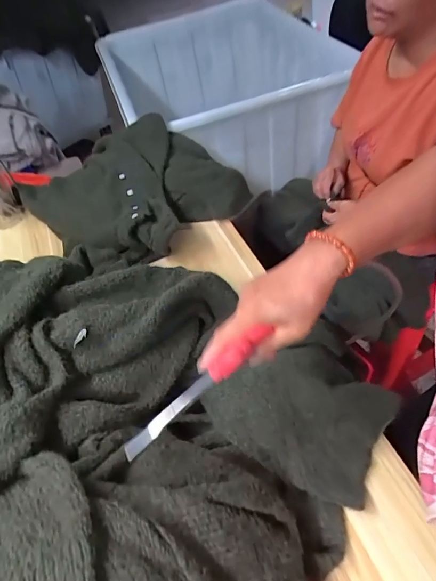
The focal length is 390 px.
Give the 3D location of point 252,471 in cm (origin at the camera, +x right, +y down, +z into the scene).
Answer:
(4.2, 22.0, 47.5)

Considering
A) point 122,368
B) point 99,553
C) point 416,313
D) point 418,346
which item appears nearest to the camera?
point 99,553

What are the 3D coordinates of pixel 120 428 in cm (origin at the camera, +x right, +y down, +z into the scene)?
(-11.9, 16.7, 47.4)

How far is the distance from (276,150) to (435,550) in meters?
1.141

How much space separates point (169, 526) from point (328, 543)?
0.752 feet

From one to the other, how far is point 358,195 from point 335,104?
473mm

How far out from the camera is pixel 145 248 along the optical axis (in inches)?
32.56

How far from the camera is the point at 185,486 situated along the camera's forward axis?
1.319 ft

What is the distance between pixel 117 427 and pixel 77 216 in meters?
0.583

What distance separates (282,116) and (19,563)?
1.202m

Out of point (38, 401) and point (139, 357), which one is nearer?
point (38, 401)

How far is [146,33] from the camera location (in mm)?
1744

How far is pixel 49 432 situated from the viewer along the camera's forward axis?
42.0 centimetres

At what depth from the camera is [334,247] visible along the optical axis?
1.205 feet

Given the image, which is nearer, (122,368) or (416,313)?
(122,368)

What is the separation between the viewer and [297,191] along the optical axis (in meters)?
1.116

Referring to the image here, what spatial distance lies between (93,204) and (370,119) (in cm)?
64.1

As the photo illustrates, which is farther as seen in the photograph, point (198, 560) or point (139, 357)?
point (139, 357)

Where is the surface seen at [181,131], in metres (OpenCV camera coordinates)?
(-0.097, -0.422, 1.042)

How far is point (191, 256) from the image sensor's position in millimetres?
875

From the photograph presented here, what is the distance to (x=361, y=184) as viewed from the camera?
91.1 centimetres

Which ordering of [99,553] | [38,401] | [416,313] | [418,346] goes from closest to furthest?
[99,553], [38,401], [416,313], [418,346]

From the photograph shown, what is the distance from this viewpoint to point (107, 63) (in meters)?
1.524
